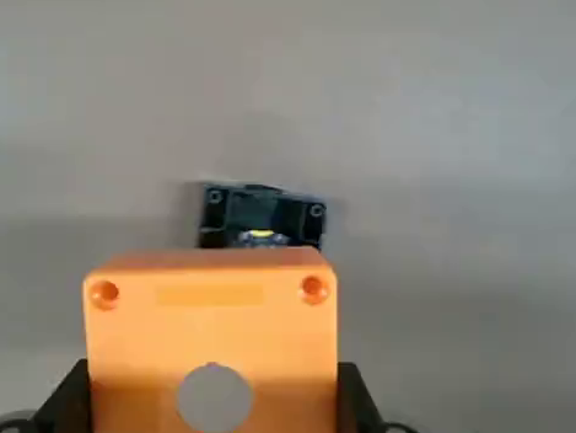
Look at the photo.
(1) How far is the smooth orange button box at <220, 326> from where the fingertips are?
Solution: 32 millimeters
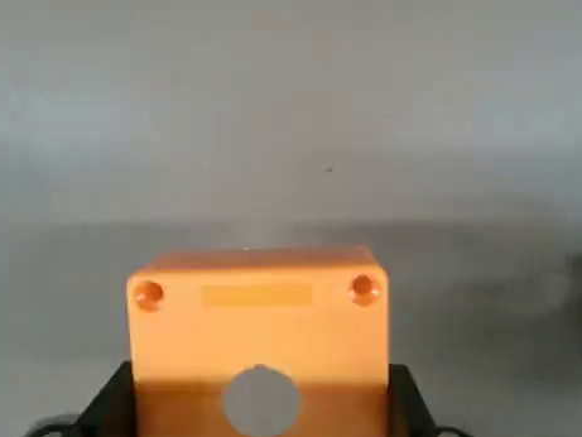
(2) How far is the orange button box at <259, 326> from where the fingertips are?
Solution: 33 millimeters
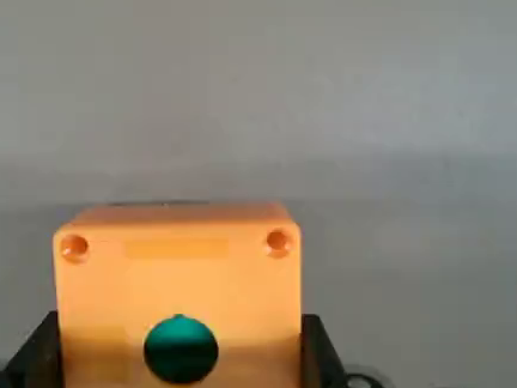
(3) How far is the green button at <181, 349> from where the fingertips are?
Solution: 19 millimeters
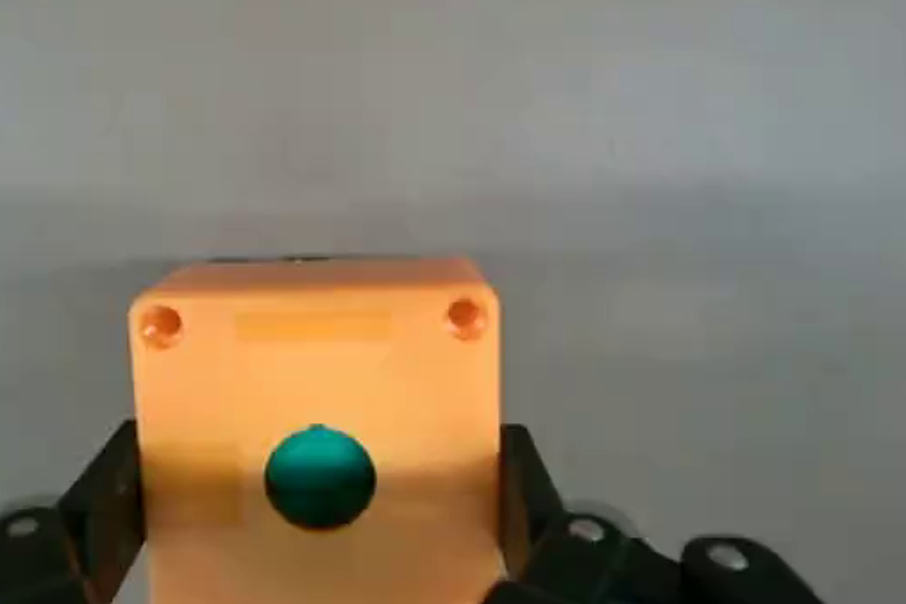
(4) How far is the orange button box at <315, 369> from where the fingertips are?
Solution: 28 millimeters
